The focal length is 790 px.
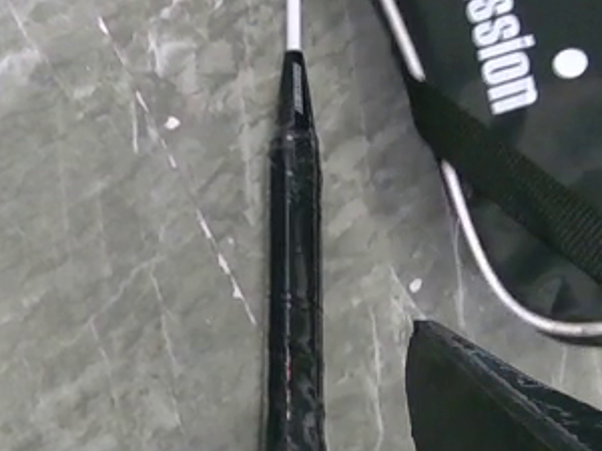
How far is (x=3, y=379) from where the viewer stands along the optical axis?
30.9 cm

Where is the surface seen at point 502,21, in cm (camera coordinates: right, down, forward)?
(7.3, -7.5, 29.8)

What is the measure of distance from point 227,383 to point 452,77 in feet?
0.524

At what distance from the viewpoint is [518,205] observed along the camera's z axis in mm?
299

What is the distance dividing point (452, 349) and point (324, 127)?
0.914ft

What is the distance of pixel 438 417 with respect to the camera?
0.129 meters

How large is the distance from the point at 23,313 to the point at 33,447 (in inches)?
2.18

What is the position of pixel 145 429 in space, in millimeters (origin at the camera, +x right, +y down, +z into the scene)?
(-66, 87, 327)

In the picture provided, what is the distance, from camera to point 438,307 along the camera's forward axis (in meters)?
0.397

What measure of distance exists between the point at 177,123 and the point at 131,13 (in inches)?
2.30

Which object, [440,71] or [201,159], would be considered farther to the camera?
[201,159]

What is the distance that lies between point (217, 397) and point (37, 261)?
99 mm

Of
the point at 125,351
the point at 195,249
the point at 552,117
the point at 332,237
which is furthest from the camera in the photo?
the point at 332,237

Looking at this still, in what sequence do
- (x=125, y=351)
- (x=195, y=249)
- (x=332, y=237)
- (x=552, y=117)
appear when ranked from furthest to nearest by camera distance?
(x=332, y=237) > (x=195, y=249) > (x=125, y=351) > (x=552, y=117)

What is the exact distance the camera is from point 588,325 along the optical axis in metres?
0.295

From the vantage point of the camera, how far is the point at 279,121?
1.206 ft

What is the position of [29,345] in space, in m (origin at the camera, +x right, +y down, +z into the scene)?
(-0.113, 0.050, 0.316)

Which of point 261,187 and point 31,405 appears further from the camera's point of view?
point 261,187

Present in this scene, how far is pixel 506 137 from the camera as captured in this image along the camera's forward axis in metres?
0.297

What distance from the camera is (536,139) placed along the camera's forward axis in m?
0.293

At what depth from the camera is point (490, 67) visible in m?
0.299
